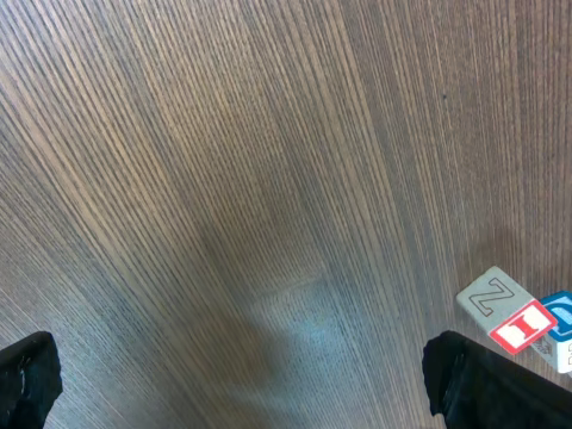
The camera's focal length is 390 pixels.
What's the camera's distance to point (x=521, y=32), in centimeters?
17.0 cm
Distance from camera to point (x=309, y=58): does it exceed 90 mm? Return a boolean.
true
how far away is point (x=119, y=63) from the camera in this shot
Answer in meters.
0.142 m
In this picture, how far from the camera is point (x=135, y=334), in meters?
0.203 m
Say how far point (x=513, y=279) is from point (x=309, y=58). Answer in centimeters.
18.0 cm
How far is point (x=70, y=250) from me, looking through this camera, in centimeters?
17.3 cm
